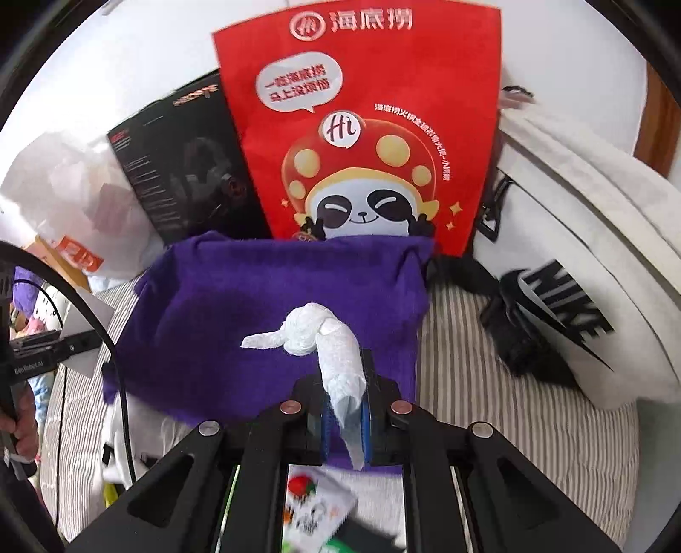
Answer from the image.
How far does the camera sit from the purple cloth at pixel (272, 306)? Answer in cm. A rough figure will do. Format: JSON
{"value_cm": 28}
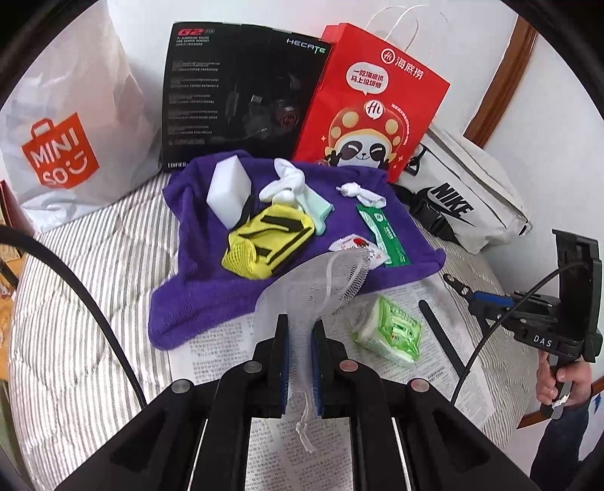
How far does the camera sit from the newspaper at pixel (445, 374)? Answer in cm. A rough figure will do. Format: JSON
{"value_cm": 23}
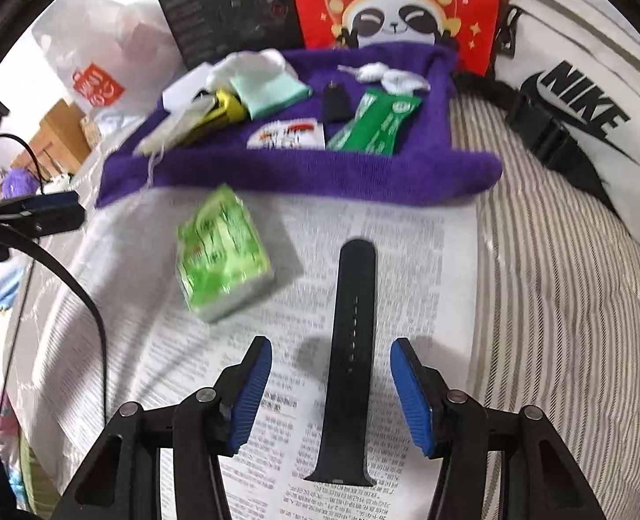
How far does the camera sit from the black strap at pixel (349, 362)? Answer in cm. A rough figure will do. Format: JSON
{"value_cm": 13}
